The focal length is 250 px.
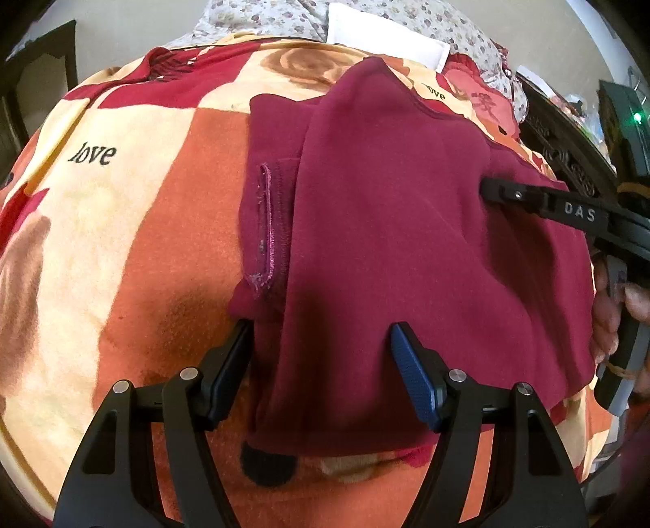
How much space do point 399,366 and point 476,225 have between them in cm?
12.5

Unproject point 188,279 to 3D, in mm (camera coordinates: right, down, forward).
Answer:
(-68, 7, 115)

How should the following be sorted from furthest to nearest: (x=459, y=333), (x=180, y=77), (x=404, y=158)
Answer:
(x=180, y=77), (x=404, y=158), (x=459, y=333)

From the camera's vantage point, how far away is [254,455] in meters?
0.09

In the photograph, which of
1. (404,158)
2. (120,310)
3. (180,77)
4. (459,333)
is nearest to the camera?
(120,310)

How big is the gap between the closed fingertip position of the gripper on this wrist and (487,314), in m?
0.11

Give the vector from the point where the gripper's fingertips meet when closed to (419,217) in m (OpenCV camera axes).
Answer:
(0.058, -0.063, 0.008)

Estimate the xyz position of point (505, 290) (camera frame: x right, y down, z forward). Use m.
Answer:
(0.133, 0.018, 0.145)

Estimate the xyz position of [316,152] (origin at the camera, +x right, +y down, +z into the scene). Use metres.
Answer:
(-0.003, -0.057, 0.118)

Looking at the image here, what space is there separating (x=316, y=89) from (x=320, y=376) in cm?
25.4

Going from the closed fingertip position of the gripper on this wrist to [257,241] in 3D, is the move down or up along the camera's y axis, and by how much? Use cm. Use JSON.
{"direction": "up", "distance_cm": 4.6}

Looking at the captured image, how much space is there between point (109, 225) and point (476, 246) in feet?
0.78

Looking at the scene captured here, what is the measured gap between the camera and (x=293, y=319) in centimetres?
9.5

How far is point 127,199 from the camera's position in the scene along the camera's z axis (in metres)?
0.12

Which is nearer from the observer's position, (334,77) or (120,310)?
(120,310)

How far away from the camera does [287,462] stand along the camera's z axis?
0.298 feet

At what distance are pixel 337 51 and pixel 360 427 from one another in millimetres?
412

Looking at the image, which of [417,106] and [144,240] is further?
[417,106]

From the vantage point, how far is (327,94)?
5.32 inches

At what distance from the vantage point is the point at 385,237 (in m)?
0.12

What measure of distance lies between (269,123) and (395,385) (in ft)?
0.52

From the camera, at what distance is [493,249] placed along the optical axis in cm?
15.6

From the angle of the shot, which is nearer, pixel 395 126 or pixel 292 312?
pixel 292 312

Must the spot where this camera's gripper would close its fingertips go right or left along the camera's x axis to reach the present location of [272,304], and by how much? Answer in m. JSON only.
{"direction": "left", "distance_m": 0.021}

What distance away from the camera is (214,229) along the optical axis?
130 mm

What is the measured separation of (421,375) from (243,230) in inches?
4.04

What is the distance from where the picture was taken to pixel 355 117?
0.14 m
